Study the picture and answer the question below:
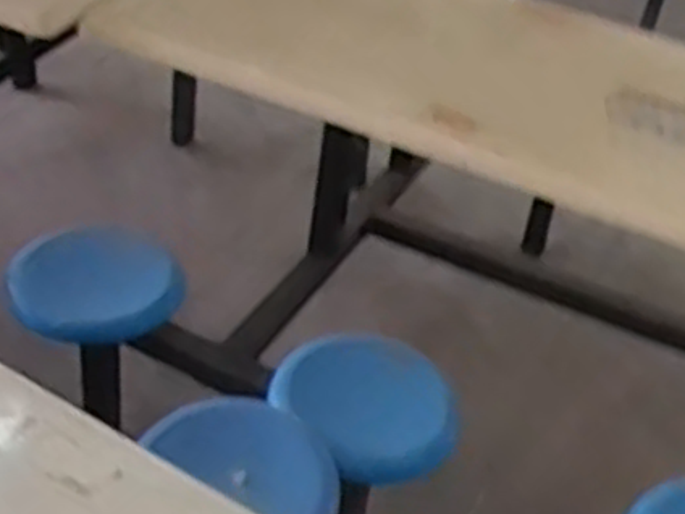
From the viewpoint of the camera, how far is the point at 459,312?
2.348 m

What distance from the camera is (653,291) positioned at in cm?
257.1

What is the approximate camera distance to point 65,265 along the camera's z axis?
1.667 metres

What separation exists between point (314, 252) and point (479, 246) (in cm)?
56.6

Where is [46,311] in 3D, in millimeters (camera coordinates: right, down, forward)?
(-466, 85, 1624)

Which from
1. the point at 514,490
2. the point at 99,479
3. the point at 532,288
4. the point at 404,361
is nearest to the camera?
the point at 99,479

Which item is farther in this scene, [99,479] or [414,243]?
[414,243]

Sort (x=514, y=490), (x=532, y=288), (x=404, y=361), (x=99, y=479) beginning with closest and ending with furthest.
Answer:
1. (x=99, y=479)
2. (x=404, y=361)
3. (x=514, y=490)
4. (x=532, y=288)

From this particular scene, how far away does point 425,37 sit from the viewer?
5.866 feet

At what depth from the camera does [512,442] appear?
2.027 metres

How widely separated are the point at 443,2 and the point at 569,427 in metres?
0.844

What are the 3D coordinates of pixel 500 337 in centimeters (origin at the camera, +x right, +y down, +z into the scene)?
(34.6, 17.5, 227.9)

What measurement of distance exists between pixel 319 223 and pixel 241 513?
96.9 cm

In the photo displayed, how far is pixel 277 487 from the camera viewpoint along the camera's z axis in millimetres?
1401

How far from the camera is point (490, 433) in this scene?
6.816ft

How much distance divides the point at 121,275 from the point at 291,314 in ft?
1.066

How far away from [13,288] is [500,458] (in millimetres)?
959

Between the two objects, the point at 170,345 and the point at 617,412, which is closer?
the point at 170,345

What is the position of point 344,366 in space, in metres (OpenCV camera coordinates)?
(0.004, 0.168, 1.604)

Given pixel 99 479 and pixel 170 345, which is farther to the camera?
pixel 170 345

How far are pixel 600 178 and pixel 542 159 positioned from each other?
0.109 metres

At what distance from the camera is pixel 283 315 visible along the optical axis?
1819 millimetres

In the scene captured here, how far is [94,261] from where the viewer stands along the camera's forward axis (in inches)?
65.54
